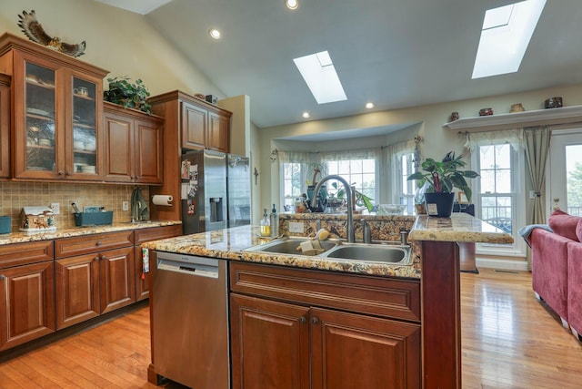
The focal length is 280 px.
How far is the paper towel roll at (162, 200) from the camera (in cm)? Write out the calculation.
Edges: (151, 199), (173, 200)
Real size: about 25.5 cm
Size in the image = sqrt((173 - 151)^2 + (200 - 199)^2) = 22 px
Distance = focal length * real size / size in the image = 280 * 25.5 / 22 = 324.5 cm
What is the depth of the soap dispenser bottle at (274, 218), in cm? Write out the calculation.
Edges: (274, 204), (274, 237)
Real size: about 22.5 cm
Size in the image = 237 - 204 = 33 px
Distance = focal length * real size / size in the image = 280 * 22.5 / 33 = 190.9 cm
